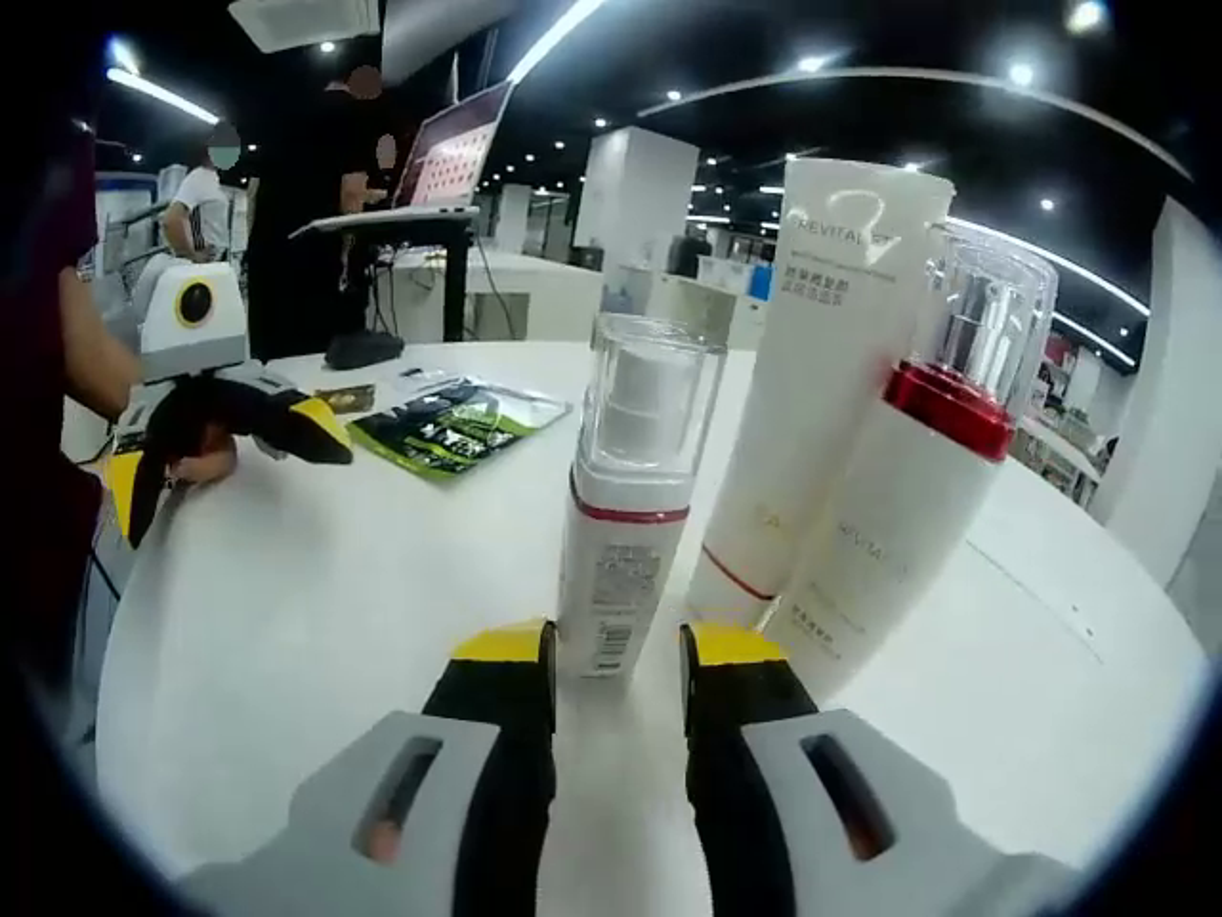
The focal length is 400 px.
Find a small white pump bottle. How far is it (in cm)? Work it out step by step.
Location: (625, 511)
Edge pixels: (570, 487), (688, 514)
Span in pixels = √((688 - 570)² + (514 - 487)²) = 121 px
True span ≈ 2.9 cm
Depth = focal length · true span / span in pixels = 400 · 2.9 / 121 = 9.6 cm
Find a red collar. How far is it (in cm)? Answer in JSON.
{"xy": [949, 409], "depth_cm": 6.7}
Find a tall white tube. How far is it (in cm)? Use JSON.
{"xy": [820, 363], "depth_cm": 10.8}
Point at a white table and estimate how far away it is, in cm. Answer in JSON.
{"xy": [325, 614], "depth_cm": 12.7}
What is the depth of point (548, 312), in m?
1.931
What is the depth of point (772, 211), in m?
4.368
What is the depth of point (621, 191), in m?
3.999
